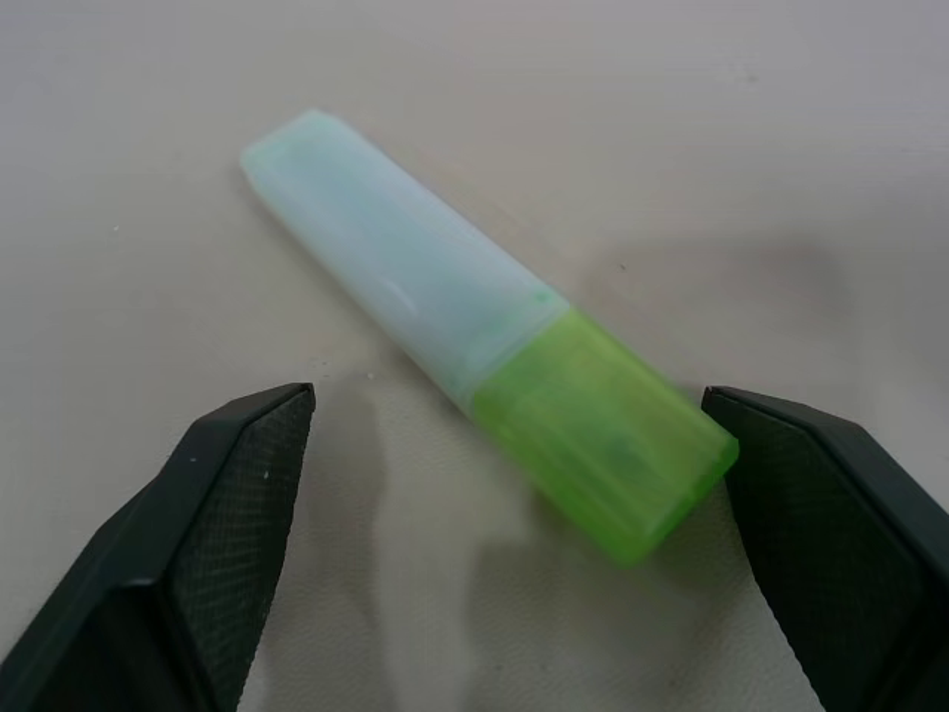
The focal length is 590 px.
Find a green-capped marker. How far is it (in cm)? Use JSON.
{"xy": [604, 436], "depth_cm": 8.3}
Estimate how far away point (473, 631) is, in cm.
8.8
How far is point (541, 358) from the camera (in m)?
0.09
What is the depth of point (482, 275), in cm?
9.9
